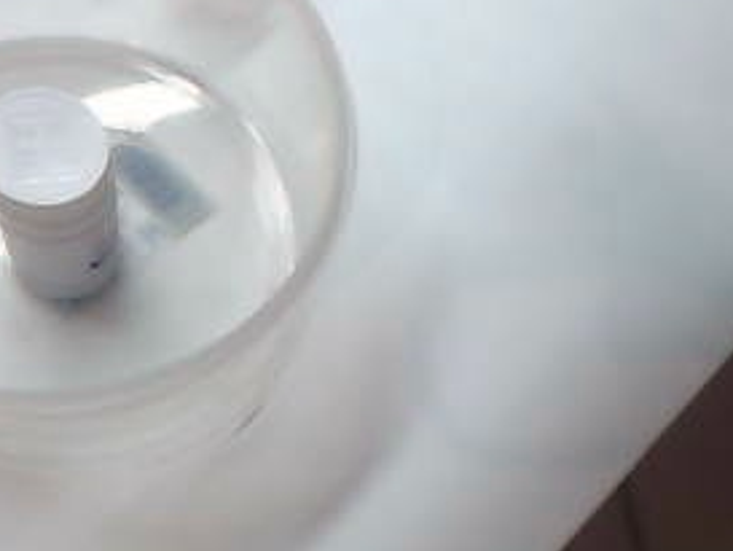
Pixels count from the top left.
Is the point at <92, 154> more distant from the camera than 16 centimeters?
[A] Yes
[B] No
[A]
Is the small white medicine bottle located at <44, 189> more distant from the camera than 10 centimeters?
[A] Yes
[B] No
[A]
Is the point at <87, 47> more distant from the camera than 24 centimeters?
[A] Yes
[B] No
[A]
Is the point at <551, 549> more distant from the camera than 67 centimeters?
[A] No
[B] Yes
[A]
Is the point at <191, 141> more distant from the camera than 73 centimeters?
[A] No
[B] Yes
[A]
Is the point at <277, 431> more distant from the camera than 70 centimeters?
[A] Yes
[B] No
[B]
